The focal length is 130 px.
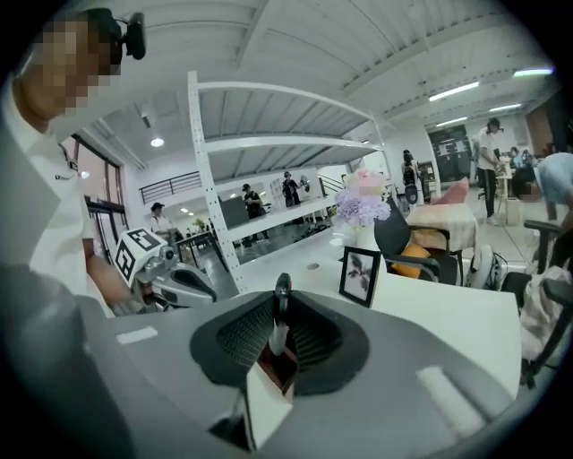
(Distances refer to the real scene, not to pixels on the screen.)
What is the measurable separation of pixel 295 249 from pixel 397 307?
99.6 cm

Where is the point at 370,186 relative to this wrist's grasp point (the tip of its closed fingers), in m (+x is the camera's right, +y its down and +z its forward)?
(0.242, -0.157, 0.220)

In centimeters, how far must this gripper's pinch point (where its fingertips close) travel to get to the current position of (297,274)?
51.9

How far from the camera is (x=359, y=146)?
108.4cm

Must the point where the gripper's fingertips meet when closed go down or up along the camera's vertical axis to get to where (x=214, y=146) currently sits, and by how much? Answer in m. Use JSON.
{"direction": "up", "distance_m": 0.420}

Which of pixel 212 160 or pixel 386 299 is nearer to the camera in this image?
pixel 386 299

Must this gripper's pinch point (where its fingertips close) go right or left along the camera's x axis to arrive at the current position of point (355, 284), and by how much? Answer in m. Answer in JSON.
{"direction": "right", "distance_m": 0.210}

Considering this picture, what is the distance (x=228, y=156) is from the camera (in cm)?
71.5

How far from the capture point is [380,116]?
2.614 meters

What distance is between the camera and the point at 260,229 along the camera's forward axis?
647mm

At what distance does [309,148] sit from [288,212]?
2.031 ft

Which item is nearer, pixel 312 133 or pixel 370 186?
pixel 370 186

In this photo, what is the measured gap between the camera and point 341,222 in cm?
34.0

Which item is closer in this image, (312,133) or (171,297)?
(171,297)

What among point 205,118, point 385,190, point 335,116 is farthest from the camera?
point 335,116

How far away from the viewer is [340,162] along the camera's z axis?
1.733 metres

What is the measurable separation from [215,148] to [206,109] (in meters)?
0.501

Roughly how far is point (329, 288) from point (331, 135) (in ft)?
6.729

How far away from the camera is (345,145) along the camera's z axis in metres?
0.976

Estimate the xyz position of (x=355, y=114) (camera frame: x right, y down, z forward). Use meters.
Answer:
(0.808, -1.247, 1.170)

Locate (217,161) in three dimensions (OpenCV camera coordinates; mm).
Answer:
(-403, -379, 723)

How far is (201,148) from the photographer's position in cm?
51.4

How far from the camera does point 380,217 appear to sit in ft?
0.879

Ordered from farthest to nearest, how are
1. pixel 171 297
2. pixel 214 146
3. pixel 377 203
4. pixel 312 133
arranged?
pixel 312 133 > pixel 214 146 > pixel 377 203 > pixel 171 297

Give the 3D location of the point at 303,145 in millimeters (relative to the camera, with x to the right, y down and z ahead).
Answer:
(130, -522, 814)

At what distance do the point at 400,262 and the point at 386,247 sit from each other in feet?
0.547

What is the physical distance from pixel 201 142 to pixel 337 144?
937 mm
